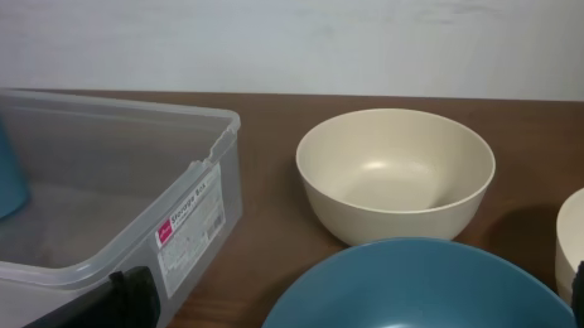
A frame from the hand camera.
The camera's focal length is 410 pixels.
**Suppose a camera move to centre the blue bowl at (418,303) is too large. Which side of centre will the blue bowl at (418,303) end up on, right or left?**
left

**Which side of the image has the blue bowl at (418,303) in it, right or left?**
right

